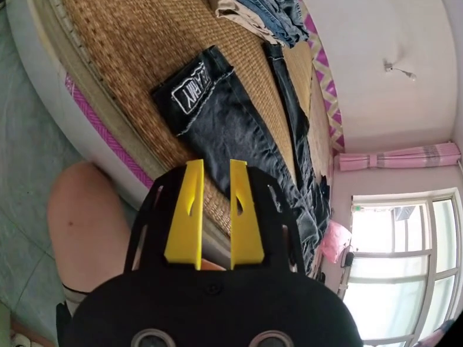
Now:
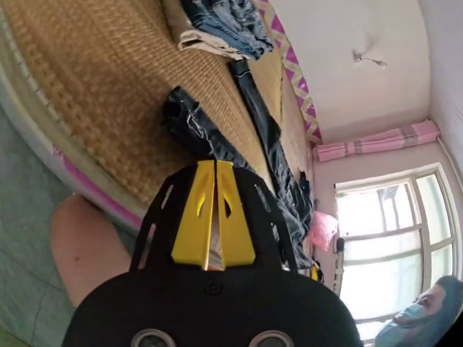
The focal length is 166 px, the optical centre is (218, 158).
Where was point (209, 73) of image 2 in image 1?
[243, 46]
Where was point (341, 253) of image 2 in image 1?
[348, 268]
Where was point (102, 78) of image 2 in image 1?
[135, 19]
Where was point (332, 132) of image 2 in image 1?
[356, 142]
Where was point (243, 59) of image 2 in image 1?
[278, 44]
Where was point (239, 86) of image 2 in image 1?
[272, 68]
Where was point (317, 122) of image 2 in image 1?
[342, 129]
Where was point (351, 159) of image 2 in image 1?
[372, 173]
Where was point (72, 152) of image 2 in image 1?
[86, 82]
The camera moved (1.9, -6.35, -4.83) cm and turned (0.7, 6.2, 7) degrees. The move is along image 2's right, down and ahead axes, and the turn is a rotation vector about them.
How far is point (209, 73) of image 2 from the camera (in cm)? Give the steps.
Same point in image 1: (243, 46)
Lens distortion: too large to triangulate
Depth by eye ≈ 48.5 cm
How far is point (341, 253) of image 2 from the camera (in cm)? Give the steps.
Same point in image 1: (348, 268)
Lens distortion: too large to triangulate
Depth by eye ≈ 185.8 cm
